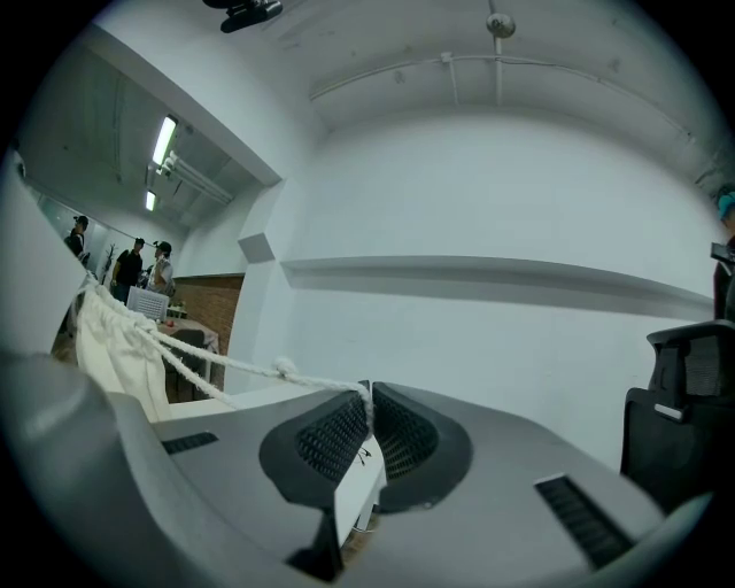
The camera depth at pixel (419, 238) is 83.2 cm.
Pixel (263, 308) has a depth from the camera of 107.8 cm.
From where the picture was taken, pixel (310, 172) is about 138.9 cm away.
distance from pixel (263, 308) to pixel (312, 280) is roughly 39.7 cm
